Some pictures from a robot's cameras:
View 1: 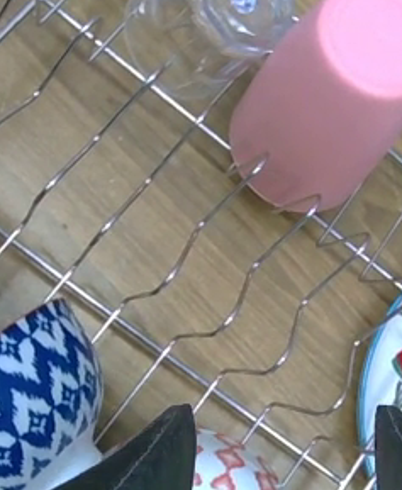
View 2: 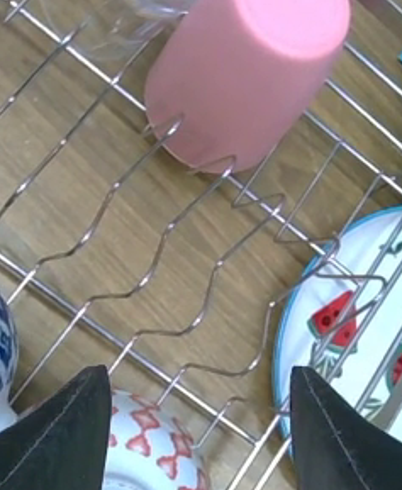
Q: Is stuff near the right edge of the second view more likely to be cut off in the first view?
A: Yes.
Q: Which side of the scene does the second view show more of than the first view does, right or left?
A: Right.
